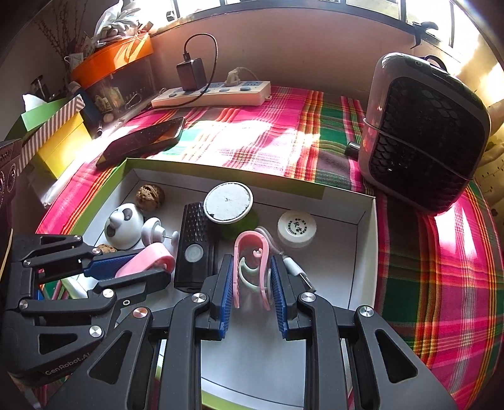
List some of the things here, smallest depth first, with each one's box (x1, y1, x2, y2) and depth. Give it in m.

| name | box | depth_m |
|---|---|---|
| white cardboard box | [72, 159, 378, 410] | 0.091 |
| black remote control | [174, 202, 219, 293] | 0.117 |
| white panda figurine | [105, 203, 144, 250] | 0.143 |
| walnut | [135, 184, 165, 212] | 0.154 |
| black smartphone | [96, 117, 185, 170] | 0.242 |
| white power strip | [152, 81, 271, 107] | 0.271 |
| black power adapter | [176, 51, 207, 91] | 0.288 |

